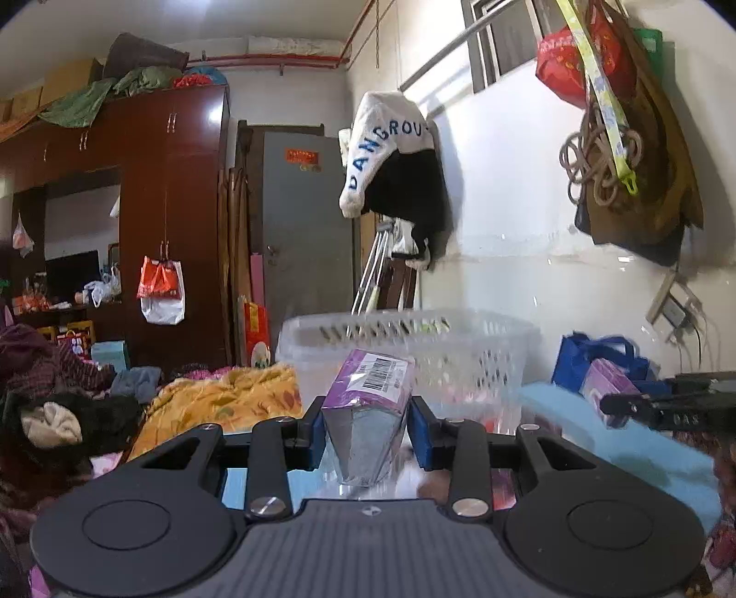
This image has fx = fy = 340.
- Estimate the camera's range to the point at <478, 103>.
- about 108 cm
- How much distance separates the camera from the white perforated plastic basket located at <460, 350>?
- about 31 cm
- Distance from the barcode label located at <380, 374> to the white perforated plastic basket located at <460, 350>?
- about 18 cm
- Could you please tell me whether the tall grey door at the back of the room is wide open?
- No, the grey door appears to be closed.
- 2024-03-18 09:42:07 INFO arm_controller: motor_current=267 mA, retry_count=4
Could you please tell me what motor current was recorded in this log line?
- The recorded motor current was 267 mA.
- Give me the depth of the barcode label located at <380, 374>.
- about 15 cm
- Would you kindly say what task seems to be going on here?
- The gripper seems to be holding a purple and white package near a plastic basket, perhaps to put it in or after taking it out.
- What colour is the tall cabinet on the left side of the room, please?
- The tall cabinet is a dark reddish brown.
